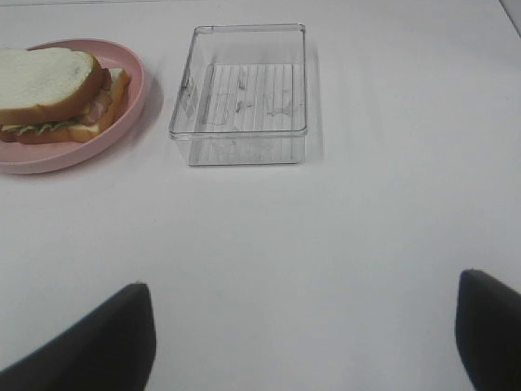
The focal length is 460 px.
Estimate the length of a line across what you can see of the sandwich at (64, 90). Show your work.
Physical span ≈ 10.5 cm
Edges: (64, 48), (64, 141)
Span in the image = 141 − 48 = 93 px
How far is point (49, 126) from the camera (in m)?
0.48
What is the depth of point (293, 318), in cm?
36.9
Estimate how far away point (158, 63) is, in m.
0.59
